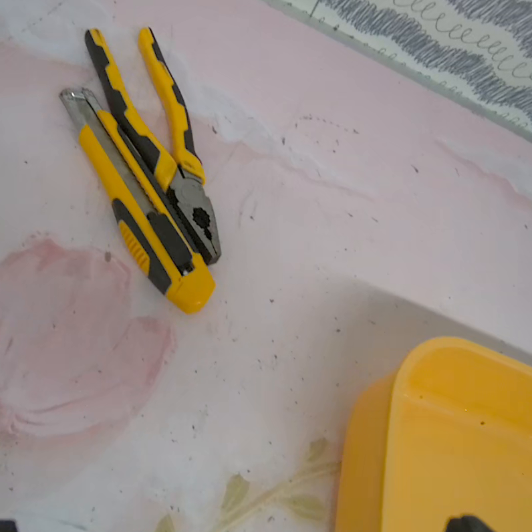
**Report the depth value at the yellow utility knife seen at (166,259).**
26.4 centimeters.

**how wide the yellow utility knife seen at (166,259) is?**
roughly 3.2 centimeters

